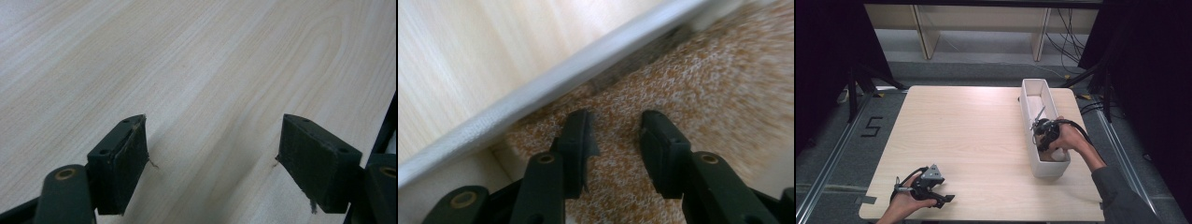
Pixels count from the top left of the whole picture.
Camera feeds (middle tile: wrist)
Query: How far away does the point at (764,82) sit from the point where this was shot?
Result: around 3.2 inches
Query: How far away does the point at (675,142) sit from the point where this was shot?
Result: around 2.7 inches
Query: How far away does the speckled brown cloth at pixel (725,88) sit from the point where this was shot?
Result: around 3.2 inches
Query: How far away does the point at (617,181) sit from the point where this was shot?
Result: around 3.6 inches
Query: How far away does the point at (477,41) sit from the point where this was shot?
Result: around 5.8 inches
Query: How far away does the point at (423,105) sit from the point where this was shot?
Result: around 6.0 inches
